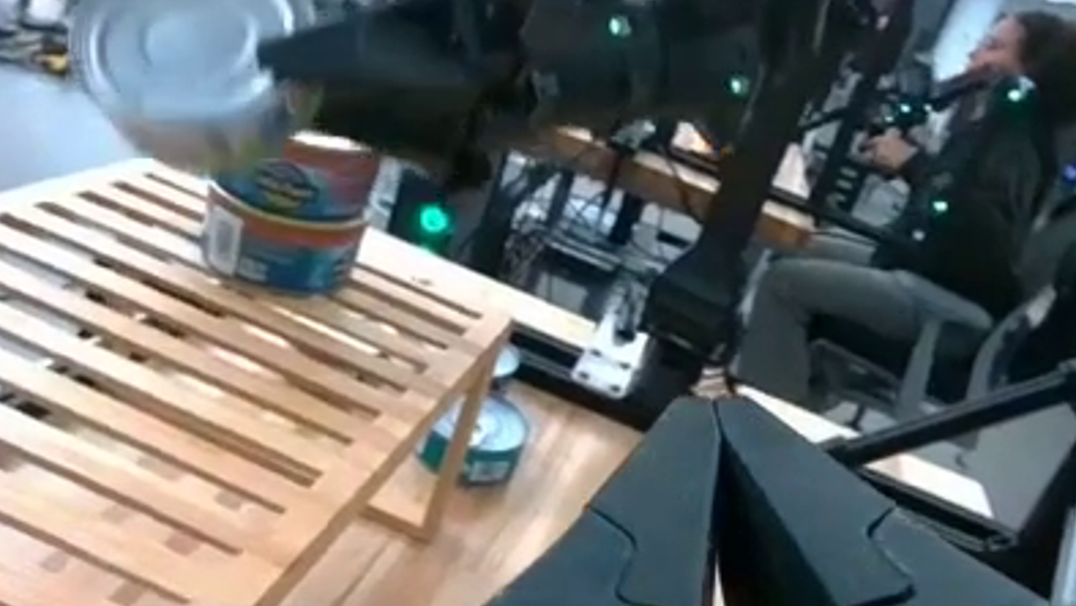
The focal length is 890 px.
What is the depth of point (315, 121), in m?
0.36
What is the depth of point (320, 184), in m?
0.45
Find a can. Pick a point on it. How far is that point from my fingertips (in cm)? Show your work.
Where the fingertips would meet: pixel (720, 441), depth ≈ 11.0 cm
Can: pixel (279, 252), depth ≈ 45.1 cm
Forward = object depth - fingertip depth = 45.1 - 11.0 = 34.1 cm
Right of the fingertips ≈ -19.3 cm
Down from the fingertips ≈ -3.6 cm
Straight-line distance = √(forward² + right² + down²) = √(34.1² + (-19.3)² + (-3.6)²) = 39.3 cm
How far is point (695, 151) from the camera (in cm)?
199.0
